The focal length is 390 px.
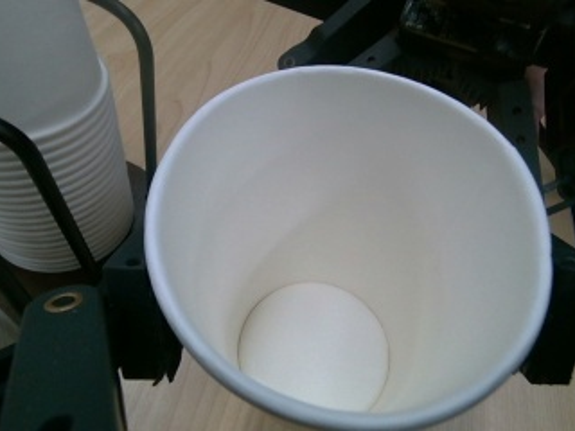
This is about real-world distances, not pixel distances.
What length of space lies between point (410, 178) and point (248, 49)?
0.349 m

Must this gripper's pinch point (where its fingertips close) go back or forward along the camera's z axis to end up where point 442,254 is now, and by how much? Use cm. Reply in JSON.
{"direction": "back", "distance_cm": 2.3}

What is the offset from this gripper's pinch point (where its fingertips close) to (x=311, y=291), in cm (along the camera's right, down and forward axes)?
(-0.2, 1.9, 2.3)

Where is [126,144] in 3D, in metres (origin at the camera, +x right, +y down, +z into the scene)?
(-0.120, -0.053, 0.290)

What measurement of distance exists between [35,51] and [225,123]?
3.63 inches

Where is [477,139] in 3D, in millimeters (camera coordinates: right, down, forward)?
(39, -16, 79)

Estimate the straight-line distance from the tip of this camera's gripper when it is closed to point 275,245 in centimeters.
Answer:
1.4

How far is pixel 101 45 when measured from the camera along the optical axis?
354 mm

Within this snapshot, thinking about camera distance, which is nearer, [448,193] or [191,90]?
[448,193]

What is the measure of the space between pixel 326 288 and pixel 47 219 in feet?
0.431

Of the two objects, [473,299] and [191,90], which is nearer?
[473,299]

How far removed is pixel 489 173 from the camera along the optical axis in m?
0.078

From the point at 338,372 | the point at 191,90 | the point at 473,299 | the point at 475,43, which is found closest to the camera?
the point at 473,299

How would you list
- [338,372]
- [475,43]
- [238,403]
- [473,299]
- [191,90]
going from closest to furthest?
[473,299], [338,372], [475,43], [238,403], [191,90]

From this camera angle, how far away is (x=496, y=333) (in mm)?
66

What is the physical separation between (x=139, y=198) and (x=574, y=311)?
23.2 centimetres

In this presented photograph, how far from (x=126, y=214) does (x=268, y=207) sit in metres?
0.152

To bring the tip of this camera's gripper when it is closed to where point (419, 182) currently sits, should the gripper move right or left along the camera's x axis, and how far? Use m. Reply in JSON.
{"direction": "right", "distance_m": 0.021}

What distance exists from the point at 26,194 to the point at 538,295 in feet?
0.591

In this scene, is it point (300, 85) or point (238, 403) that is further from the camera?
point (238, 403)

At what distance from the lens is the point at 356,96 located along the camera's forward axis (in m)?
0.087

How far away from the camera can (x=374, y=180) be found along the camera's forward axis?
98 mm

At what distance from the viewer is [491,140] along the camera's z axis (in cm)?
7.7

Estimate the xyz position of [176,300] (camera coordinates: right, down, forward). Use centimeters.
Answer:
(-1.8, 1.4, 6.2)

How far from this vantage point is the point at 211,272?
0.092m

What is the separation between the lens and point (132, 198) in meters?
0.235

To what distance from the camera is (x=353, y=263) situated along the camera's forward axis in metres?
0.119
